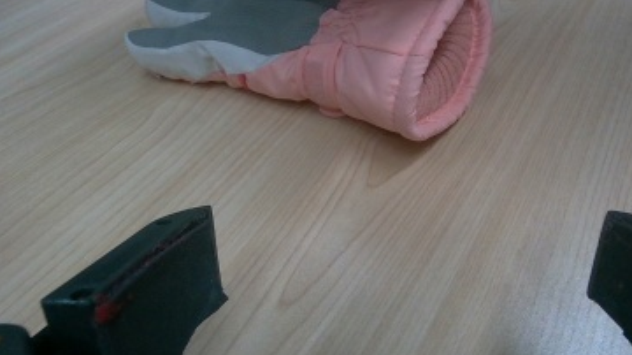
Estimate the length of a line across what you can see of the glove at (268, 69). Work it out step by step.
Physical size: about 18.3 cm
Edges: (148, 69), (483, 69)
Size in the image = 483 - 148 = 335 px
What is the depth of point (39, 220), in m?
0.163
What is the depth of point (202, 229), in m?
0.082
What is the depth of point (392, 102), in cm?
14.9
